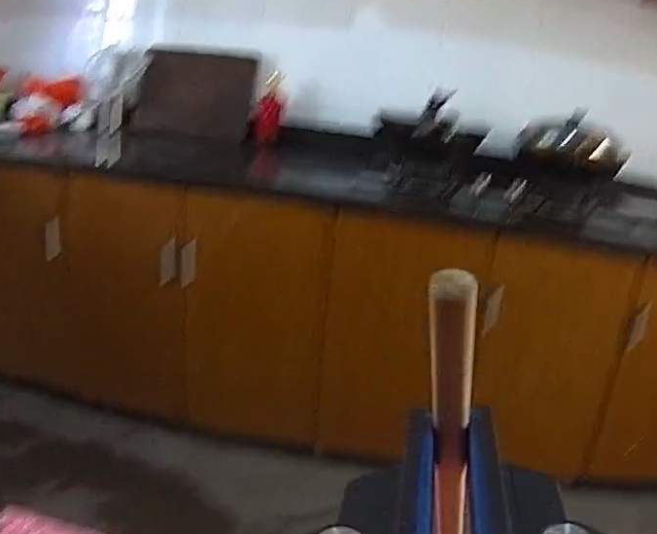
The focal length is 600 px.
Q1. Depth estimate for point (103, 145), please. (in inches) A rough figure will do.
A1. 66 in.

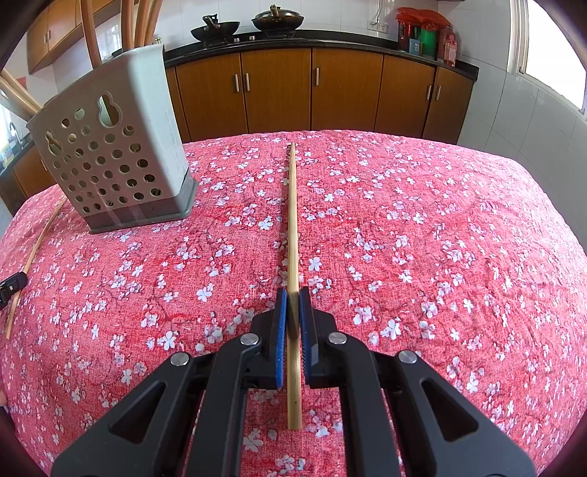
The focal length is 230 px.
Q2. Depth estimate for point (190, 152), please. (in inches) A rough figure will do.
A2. 10 in.

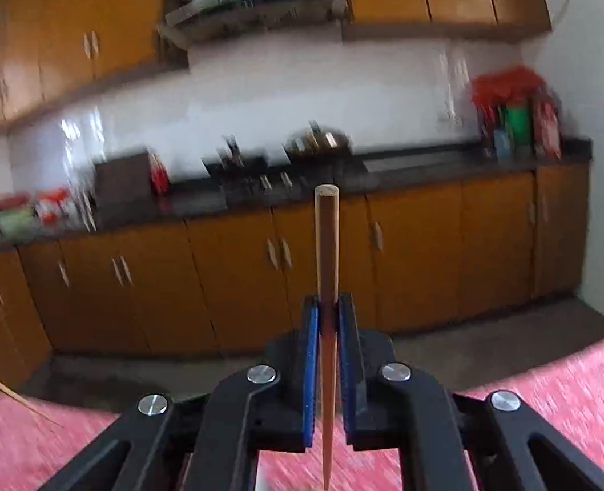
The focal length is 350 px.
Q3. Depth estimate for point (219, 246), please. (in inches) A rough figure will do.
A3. 56 in.

